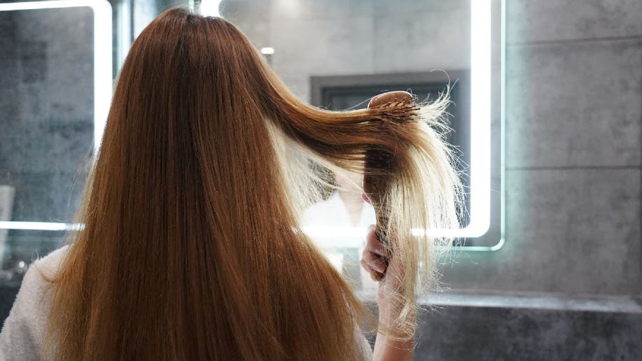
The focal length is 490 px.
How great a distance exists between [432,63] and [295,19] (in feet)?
1.23

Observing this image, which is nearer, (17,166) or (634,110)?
(634,110)

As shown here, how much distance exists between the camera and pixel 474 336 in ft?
3.57

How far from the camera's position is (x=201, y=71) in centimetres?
43

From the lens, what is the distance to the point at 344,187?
55cm

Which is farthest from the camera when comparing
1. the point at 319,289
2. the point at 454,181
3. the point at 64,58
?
the point at 64,58

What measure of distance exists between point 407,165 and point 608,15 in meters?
0.97

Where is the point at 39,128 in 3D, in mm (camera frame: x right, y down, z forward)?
(-807, -149, 1401)

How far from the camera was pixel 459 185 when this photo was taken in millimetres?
555

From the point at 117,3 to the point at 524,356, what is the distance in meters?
1.37

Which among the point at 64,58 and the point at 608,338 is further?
the point at 64,58

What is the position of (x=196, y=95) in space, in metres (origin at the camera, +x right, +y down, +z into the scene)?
(-0.11, -0.08, 0.43)

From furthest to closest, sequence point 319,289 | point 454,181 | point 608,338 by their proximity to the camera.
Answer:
1. point 608,338
2. point 454,181
3. point 319,289

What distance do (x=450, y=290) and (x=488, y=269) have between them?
11cm

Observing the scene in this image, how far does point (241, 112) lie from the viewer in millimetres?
440

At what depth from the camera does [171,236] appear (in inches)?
16.4

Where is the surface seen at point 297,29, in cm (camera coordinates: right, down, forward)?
(-6, -40, 128)

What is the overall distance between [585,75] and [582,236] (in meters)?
0.38

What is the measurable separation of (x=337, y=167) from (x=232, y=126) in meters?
0.11

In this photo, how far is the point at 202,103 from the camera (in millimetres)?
432

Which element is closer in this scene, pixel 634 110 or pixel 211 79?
pixel 211 79

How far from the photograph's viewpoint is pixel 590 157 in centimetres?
116

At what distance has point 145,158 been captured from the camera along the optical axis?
428mm
